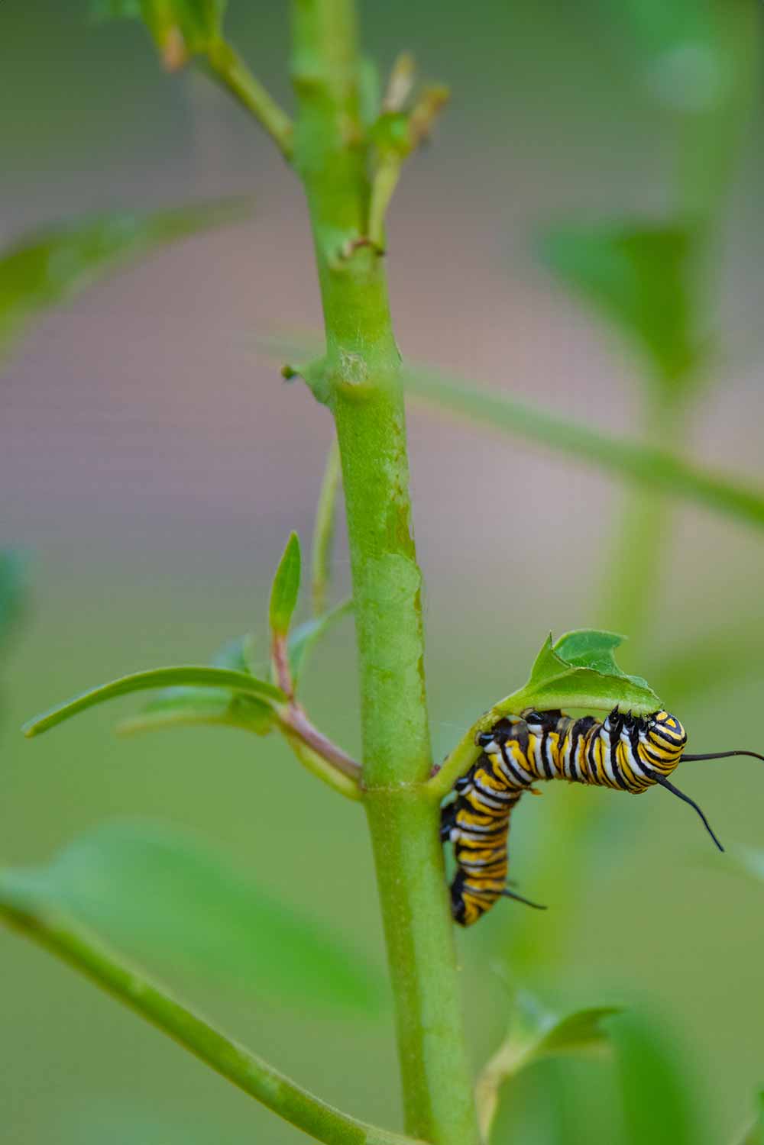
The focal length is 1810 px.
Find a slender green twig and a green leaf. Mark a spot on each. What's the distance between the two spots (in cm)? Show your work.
Slender green twig: at (325, 533), depth ≈ 18.7 cm
Green leaf: at (158, 682), depth ≈ 16.3 cm
Difference across the image ≈ 2.0 cm
Depth difference = 18.7 − 16.3 = 2.4 cm
Distance = √(difference across the image² + depth difference²) = √(2.0² + 2.4²) = 3.1 cm
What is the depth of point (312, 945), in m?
0.141
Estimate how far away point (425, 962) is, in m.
0.167
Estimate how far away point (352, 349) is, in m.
0.161
